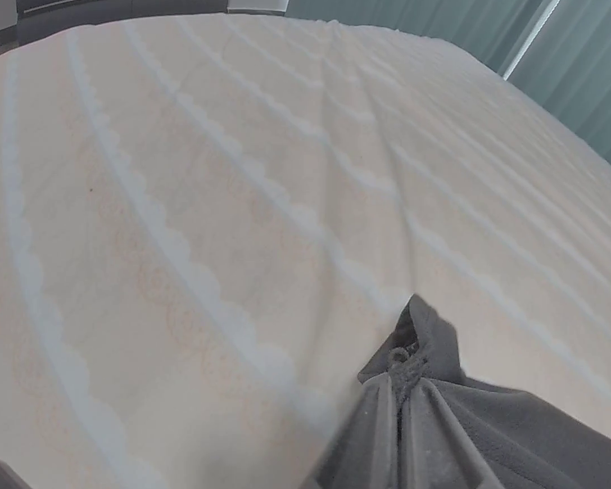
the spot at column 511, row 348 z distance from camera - 16.1 cm
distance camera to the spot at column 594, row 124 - 82.9 cm
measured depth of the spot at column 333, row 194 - 21.8 cm
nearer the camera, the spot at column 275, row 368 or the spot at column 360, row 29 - the spot at column 275, row 368
